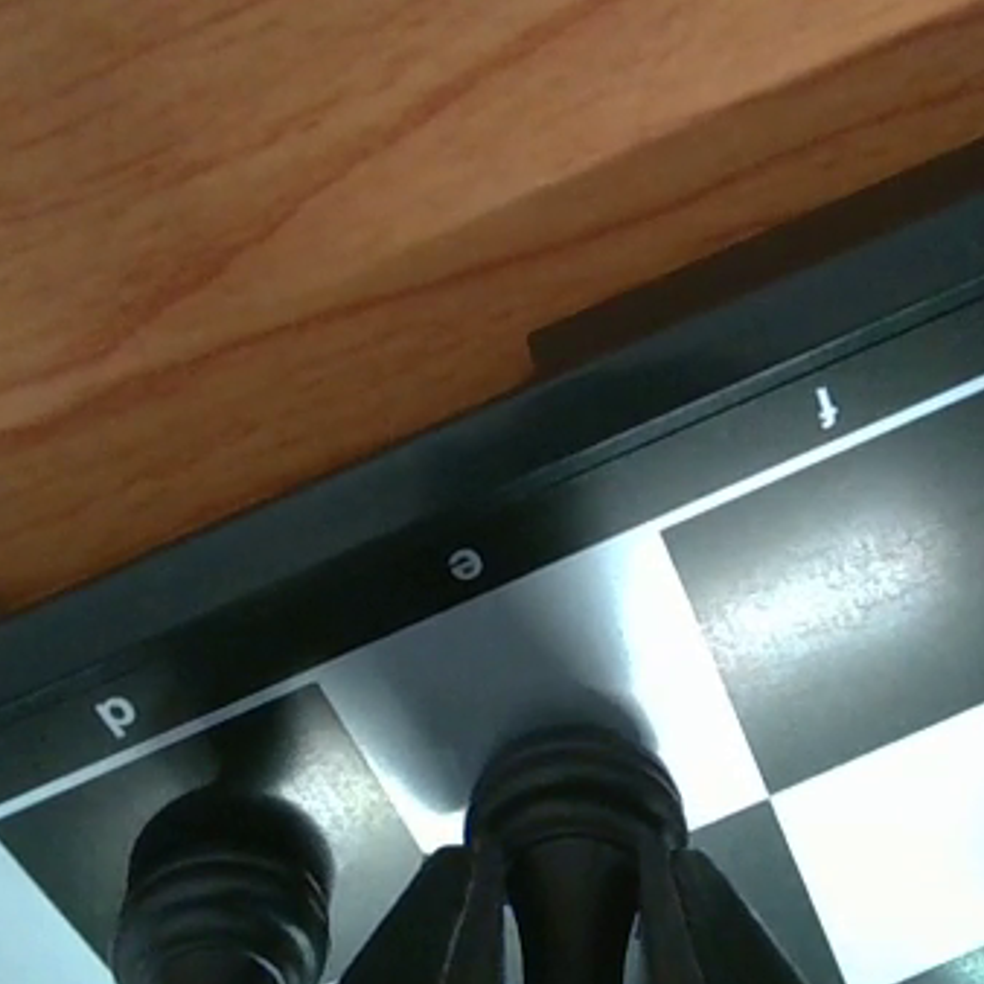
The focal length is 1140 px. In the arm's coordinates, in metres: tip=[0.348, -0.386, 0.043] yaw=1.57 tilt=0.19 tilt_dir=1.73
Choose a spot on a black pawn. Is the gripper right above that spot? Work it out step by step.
Black pawn: at (222, 927)
Spot straight below the gripper: (574, 913)
Offset right in the picture ≈ -0.029 m
Offset up in the picture ≈ -0.001 m
Picture right, in the arm's axes = (cos(yaw), sin(yaw)) = (cos(1.57), sin(1.57)) = (0.001, 1.000)
Picture up, in the arm's axes = (-sin(yaw), cos(yaw)) = (-1.000, 0.001)
Move = offset right · picture right + offset up · picture up = -0.029 · (0.001, 1.000) + (-0.001) · (-1.000, 0.001) = (0.001, -0.029) m
New position = tip + move = (0.348, -0.386) + (0.001, -0.029) = (0.349, -0.415) m
Distance to move = √(0.001² + (-0.029)²) = 0.029 m
Lined up (within 0.02 m)? 0.029 ≥ 0.02, so no
